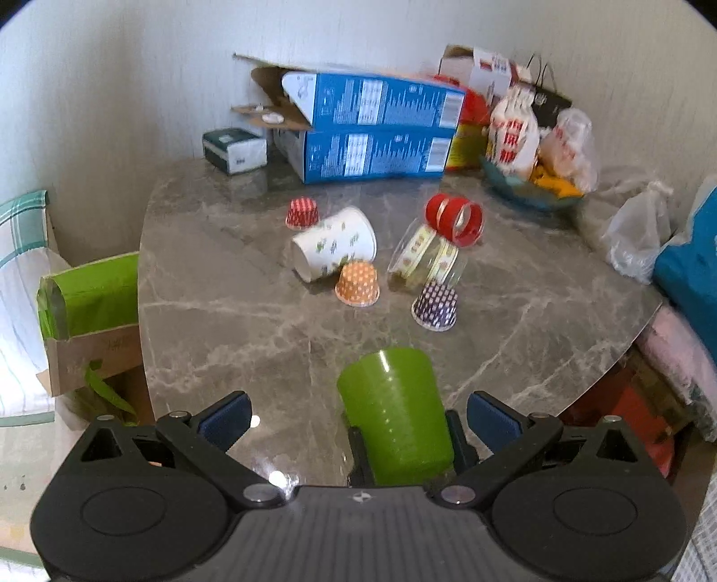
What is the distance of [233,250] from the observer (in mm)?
401

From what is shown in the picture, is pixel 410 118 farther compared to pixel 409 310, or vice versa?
pixel 410 118

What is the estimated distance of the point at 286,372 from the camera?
28.8cm

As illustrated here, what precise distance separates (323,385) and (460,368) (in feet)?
0.434

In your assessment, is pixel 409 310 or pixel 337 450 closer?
pixel 337 450

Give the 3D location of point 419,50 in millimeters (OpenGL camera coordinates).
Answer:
(156, 695, -657)

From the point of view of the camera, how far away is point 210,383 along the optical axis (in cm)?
26.8

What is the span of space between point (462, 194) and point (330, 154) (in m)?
0.267

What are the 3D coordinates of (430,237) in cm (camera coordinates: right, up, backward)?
(7.6, 8.6, -34.8)

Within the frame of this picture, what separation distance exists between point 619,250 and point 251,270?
24.56 inches

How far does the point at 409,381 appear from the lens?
0.212 meters

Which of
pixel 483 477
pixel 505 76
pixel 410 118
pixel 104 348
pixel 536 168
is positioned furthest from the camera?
pixel 505 76

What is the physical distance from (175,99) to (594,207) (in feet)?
2.926

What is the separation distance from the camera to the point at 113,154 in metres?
0.504

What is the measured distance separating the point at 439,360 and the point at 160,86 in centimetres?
71.6

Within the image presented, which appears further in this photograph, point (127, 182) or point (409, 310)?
point (127, 182)

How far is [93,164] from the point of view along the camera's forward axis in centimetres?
48.9

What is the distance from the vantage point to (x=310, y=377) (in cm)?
28.8

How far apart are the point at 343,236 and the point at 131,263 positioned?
0.343 m

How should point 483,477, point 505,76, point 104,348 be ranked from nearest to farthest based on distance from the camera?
point 483,477 < point 104,348 < point 505,76

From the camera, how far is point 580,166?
1.663ft

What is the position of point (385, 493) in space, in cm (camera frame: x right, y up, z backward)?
(0.5, -3.4, -5.8)

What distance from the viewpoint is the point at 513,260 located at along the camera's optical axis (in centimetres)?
46.0
